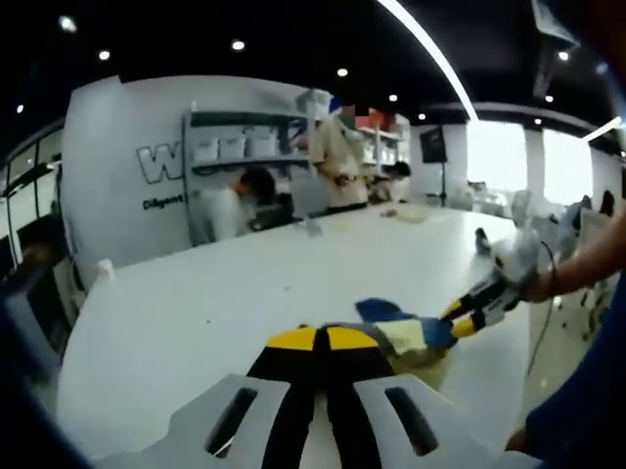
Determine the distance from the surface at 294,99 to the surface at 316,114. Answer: About 0.79 metres
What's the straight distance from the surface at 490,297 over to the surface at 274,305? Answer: About 0.46 metres
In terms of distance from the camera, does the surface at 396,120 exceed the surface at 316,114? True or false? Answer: True
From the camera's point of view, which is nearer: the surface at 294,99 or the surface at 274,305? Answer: The surface at 274,305
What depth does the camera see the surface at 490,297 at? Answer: About 0.24 metres
